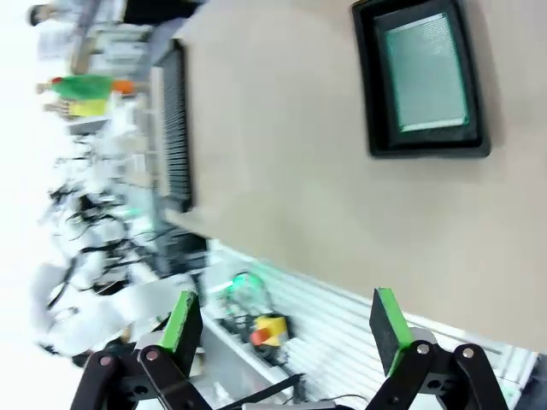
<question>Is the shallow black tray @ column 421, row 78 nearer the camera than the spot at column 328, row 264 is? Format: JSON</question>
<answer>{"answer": true}</answer>
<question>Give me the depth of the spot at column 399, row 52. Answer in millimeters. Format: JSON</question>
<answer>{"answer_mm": 285}</answer>
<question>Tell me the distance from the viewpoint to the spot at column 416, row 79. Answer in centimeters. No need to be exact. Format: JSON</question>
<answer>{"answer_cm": 28}</answer>
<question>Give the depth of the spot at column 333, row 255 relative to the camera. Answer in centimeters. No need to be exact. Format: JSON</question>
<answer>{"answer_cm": 44}</answer>
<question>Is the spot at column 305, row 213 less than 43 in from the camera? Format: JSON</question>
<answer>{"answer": true}</answer>
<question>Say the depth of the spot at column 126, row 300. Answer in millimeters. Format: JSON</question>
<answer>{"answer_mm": 823}</answer>
